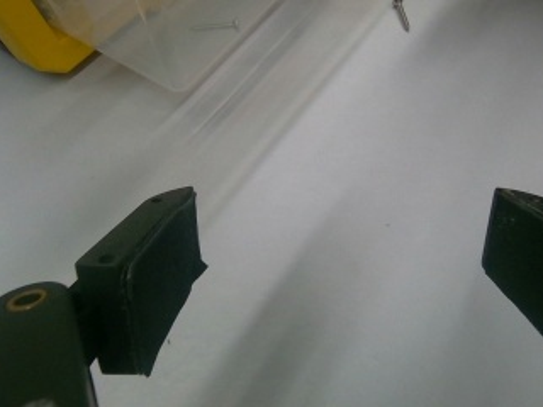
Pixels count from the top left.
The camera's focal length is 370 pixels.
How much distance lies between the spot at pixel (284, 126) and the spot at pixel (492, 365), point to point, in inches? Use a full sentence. The spot at pixel (284, 126) and the spot at pixel (492, 365) sit about 5.6 in from each other.
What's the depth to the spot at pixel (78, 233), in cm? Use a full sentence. From the lens, the spot at pixel (78, 233) is about 17.3 cm away.
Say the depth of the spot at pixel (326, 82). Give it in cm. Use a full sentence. Along the camera's viewing axis, the spot at pixel (326, 82) is 20.4 cm out.
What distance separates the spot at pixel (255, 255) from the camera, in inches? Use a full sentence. Along the camera's viewing axis, the spot at pixel (255, 255) is 6.4 in out.
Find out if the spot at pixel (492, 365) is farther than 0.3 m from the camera no
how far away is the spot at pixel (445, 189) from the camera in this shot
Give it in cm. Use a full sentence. Relative to the camera, the spot at pixel (445, 189) sits at a depth of 17.2 cm.
